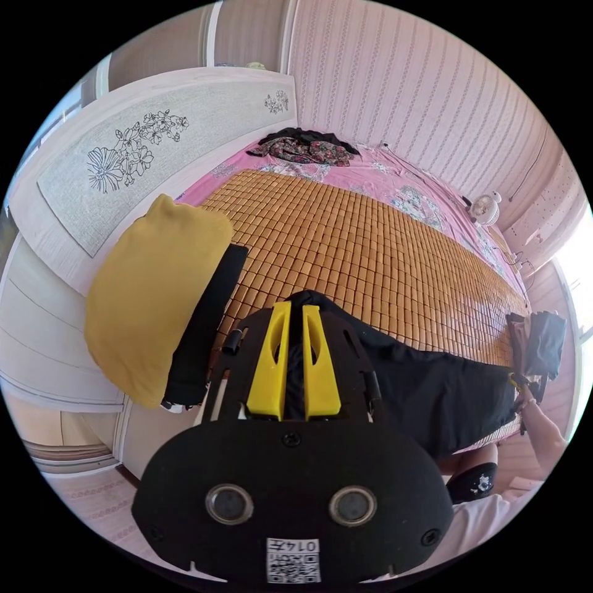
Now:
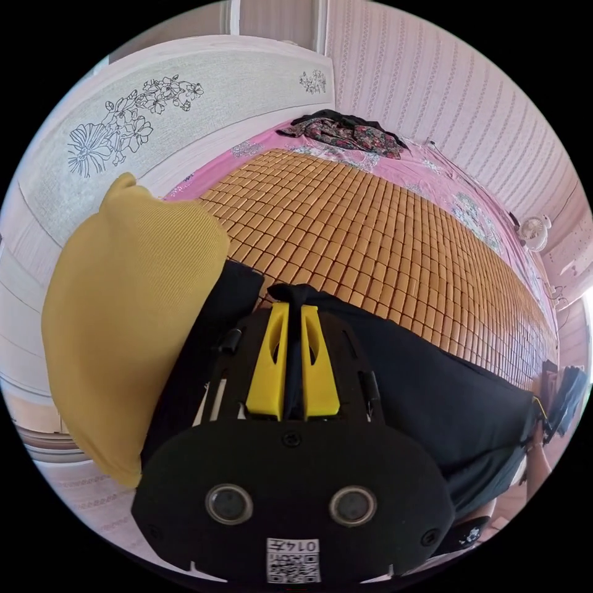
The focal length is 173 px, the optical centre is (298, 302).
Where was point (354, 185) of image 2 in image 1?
[306, 194]
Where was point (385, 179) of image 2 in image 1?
[332, 185]
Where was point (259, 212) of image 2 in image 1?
[239, 219]
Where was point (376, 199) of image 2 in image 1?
[323, 202]
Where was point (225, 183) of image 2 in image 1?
[211, 200]
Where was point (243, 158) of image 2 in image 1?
[222, 178]
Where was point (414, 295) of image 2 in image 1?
[349, 261]
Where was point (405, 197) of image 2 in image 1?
[347, 198]
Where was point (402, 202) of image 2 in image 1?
[344, 201]
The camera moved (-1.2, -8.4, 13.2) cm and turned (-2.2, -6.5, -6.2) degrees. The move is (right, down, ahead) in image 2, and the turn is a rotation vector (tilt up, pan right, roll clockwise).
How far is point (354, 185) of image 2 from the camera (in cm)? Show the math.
In image 1: (306, 194)
Lens distortion: too large to triangulate
Depth ≈ 34.9 cm
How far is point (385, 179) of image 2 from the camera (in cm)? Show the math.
In image 1: (332, 185)
Lens distortion: too large to triangulate
Depth ≈ 38.1 cm
